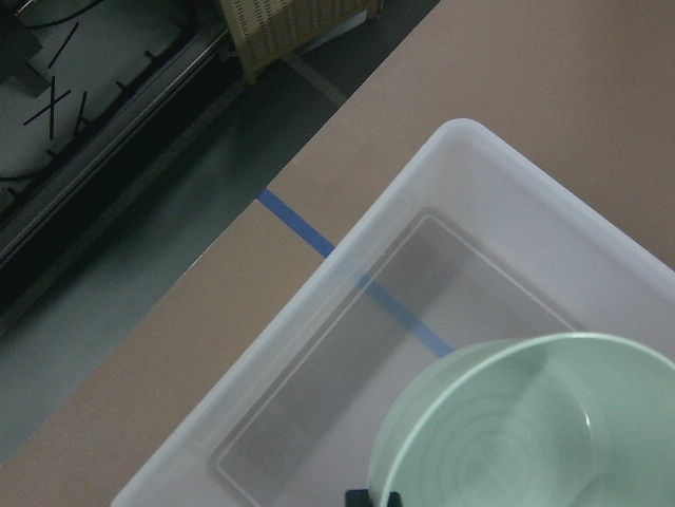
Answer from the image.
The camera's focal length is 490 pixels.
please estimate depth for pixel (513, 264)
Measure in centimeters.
The camera is 31.4 centimeters from pixel (513, 264).

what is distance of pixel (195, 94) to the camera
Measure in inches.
Somewhere near 48.2 inches.

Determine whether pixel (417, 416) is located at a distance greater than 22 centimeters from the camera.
no

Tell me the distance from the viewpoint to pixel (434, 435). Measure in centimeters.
About 21.5 centimeters.

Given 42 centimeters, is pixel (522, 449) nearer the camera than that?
yes

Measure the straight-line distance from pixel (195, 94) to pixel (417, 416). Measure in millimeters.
It's about 1215 millimeters.

